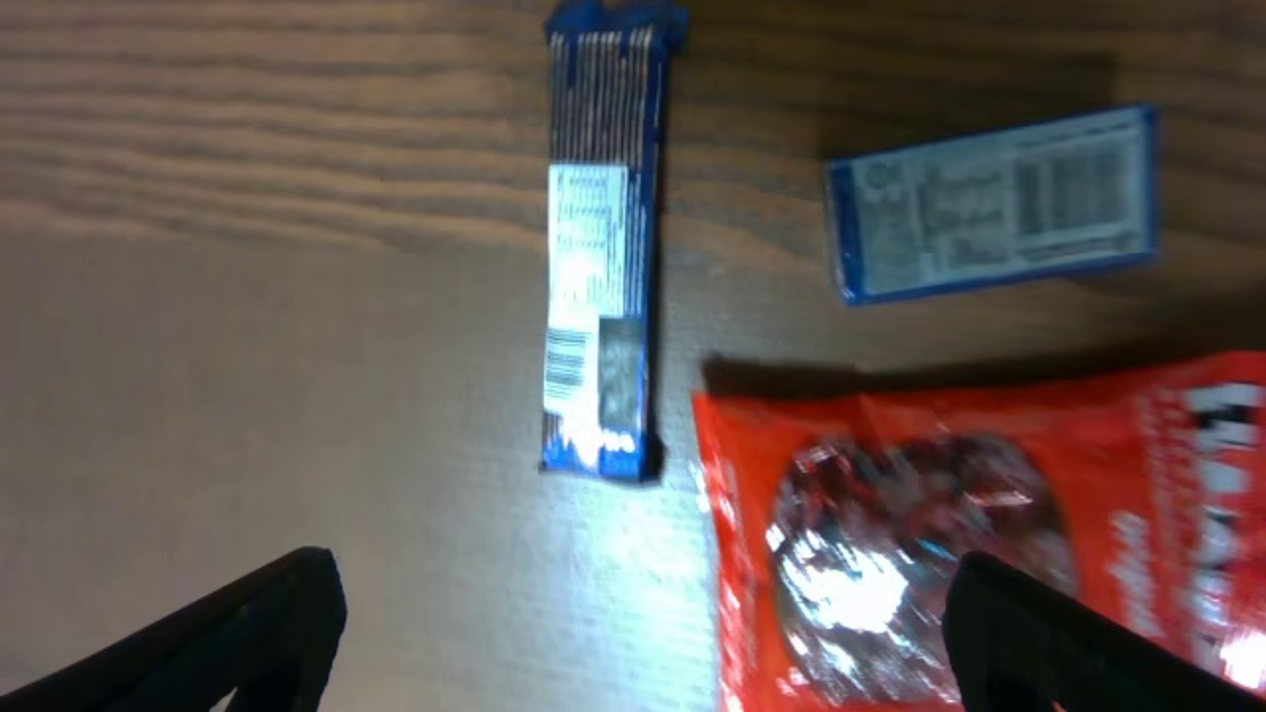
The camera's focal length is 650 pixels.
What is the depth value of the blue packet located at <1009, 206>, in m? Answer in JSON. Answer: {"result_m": 0.159}
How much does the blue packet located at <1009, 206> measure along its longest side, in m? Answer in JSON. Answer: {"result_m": 0.078}
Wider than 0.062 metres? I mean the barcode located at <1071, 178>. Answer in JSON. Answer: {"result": false}
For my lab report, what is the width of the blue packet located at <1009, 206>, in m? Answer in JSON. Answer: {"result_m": 0.037}
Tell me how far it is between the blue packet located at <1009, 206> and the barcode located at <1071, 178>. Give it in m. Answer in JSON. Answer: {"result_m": 0.015}
